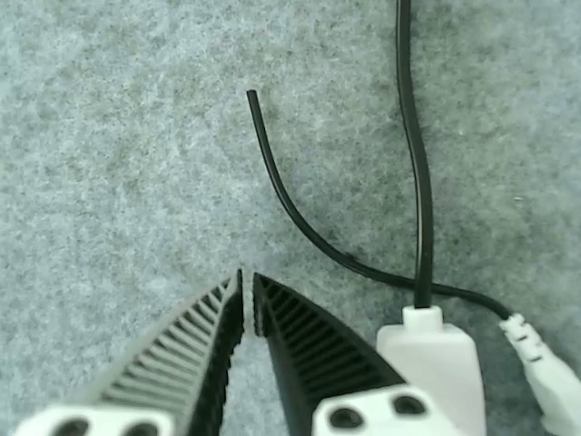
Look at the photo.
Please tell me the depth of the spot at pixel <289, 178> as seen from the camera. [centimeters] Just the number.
14.1
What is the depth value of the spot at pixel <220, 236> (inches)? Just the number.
5.6
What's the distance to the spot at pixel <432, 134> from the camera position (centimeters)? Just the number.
13.7
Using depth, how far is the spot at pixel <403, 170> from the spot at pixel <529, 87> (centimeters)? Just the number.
4.8
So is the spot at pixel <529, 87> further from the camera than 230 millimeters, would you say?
no
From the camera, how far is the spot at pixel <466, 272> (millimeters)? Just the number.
134
